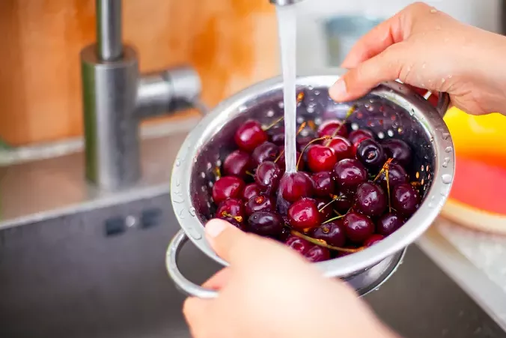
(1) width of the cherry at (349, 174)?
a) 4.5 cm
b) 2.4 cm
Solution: b) 2.4 cm
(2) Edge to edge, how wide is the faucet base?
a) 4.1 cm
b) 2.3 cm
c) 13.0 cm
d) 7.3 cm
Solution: a) 4.1 cm
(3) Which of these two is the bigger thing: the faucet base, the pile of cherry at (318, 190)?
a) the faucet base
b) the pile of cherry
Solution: b) the pile of cherry
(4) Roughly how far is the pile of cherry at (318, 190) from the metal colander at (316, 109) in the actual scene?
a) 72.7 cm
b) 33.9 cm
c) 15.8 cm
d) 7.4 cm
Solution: d) 7.4 cm
